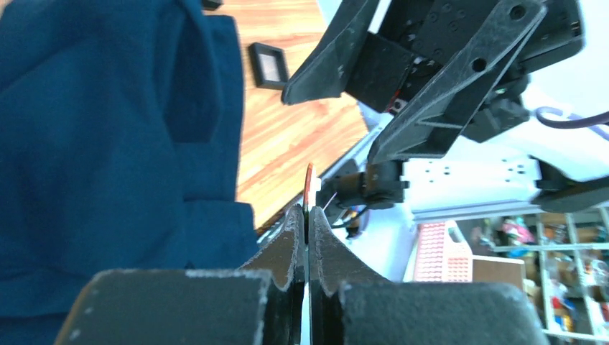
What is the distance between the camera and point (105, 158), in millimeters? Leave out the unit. 220
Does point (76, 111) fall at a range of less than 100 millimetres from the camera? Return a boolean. false
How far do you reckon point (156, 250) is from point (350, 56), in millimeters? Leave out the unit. 228
